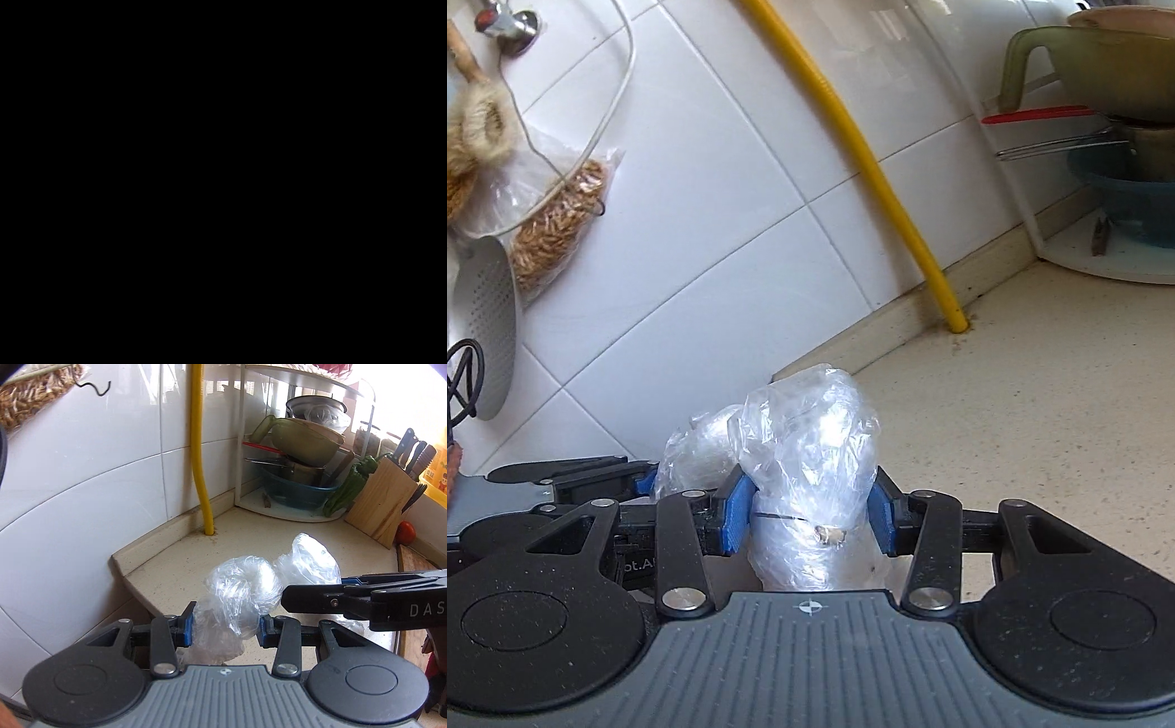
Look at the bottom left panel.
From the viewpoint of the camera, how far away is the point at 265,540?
0.412 metres

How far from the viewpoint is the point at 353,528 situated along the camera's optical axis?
483mm

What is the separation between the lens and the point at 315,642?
8.9cm

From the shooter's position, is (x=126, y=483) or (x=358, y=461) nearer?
(x=126, y=483)

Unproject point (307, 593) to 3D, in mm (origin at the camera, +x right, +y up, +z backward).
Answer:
(52, -24, -124)

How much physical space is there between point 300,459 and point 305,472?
4.2 centimetres

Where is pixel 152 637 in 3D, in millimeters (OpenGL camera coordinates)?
(-31, -34, -80)

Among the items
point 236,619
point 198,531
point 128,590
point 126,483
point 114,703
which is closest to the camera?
point 114,703

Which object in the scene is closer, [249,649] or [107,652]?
[107,652]

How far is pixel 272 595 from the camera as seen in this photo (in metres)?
0.122

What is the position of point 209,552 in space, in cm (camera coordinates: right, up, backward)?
(-3.0, 0.6, -37.5)

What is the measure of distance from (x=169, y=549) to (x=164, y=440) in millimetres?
191

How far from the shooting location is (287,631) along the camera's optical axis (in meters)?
0.088

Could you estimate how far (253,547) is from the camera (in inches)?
15.44

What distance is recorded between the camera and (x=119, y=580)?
33.1cm

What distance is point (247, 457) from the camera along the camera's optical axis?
0.434m

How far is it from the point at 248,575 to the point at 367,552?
0.426 m

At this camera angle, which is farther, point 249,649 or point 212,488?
point 212,488

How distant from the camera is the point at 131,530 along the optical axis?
1.021 feet

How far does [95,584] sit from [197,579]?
0.171 m

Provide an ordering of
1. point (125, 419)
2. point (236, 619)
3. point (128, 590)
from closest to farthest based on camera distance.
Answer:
point (236, 619) → point (125, 419) → point (128, 590)

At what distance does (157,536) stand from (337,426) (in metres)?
0.454

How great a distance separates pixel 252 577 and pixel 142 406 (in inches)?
10.55
